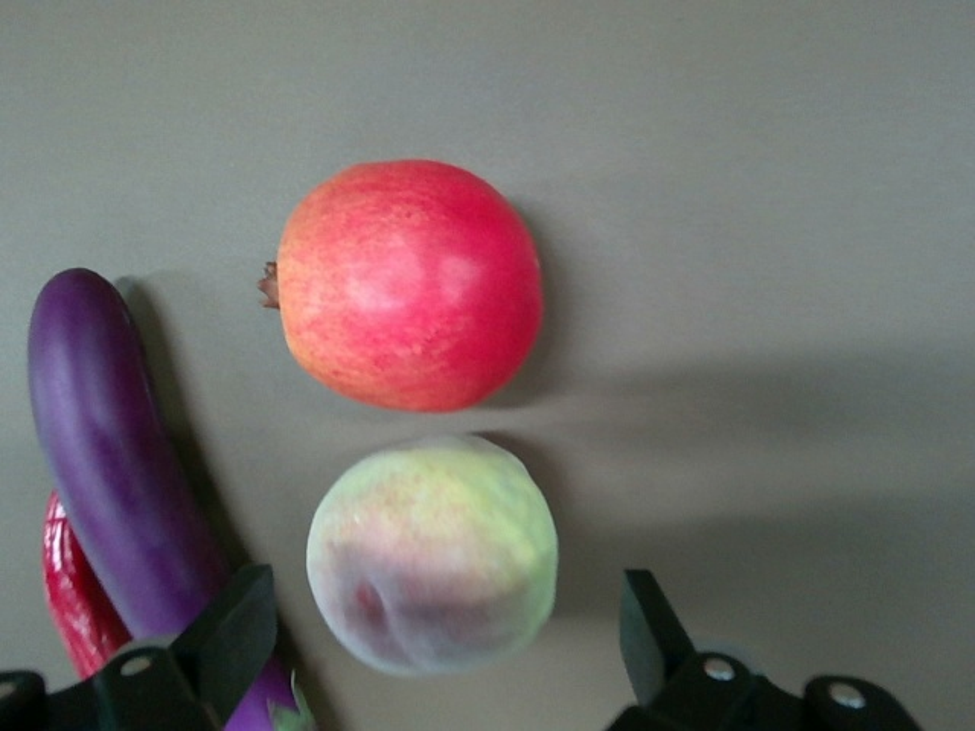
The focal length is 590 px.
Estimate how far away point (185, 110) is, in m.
0.231
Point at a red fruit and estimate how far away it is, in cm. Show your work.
Location: (404, 285)
Edge pixels: (284, 232), (535, 336)
Apparent span = √((535 − 284)² + (336 − 232)²) = 272 px
Actual span ≈ 7.4 cm
Distance from the camera = focal length × actual span / apparent span = 590 × 7.4 / 272 = 16.1 cm
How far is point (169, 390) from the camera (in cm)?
24.3
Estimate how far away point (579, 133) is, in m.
0.205
